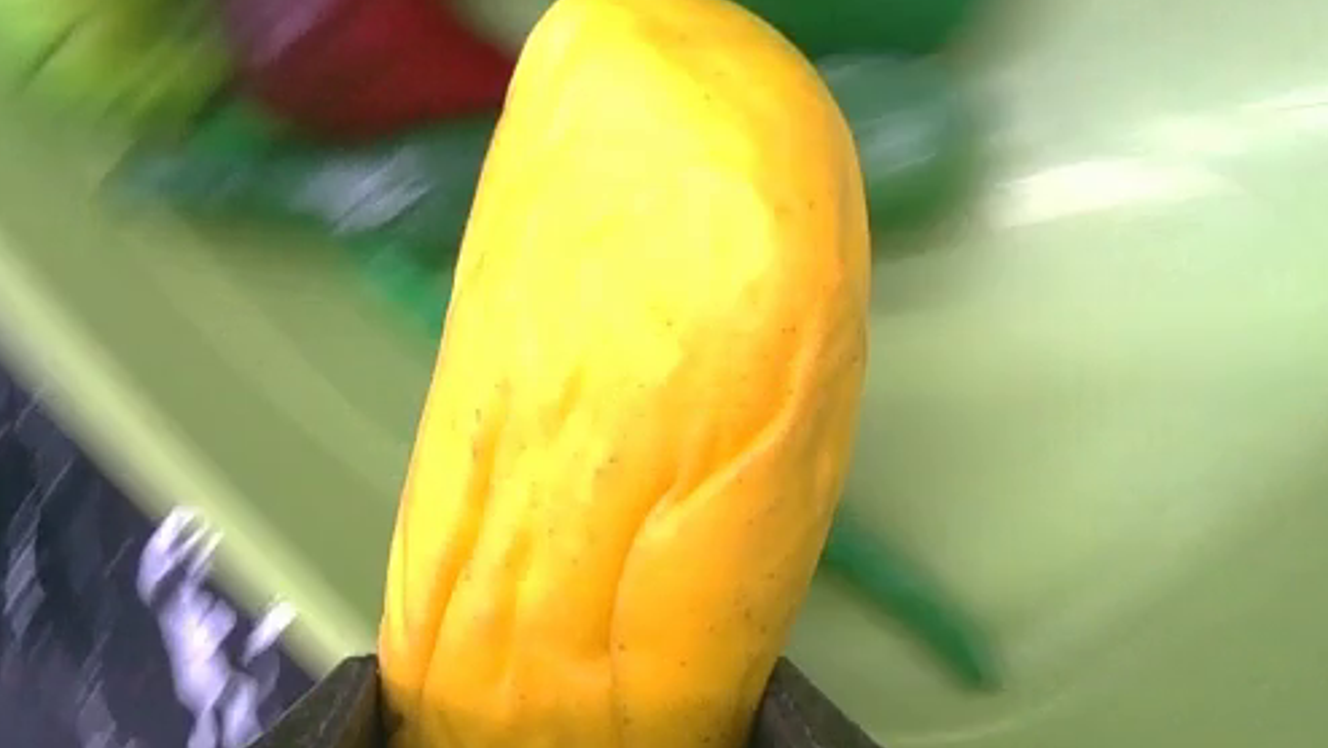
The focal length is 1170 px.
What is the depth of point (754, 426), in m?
0.111
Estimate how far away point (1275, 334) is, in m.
0.196
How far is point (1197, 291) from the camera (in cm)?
19.9
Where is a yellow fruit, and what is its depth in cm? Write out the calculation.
Location: (641, 410)
Endpoints: (411, 455), (817, 552)
Size in the image = √((817 − 411)² + (552 − 455)²) = 417 px
Real size ≈ 4.3 cm
Depth = focal length × real size / size in the image = 1170 × 4.3 / 417 = 12.1 cm
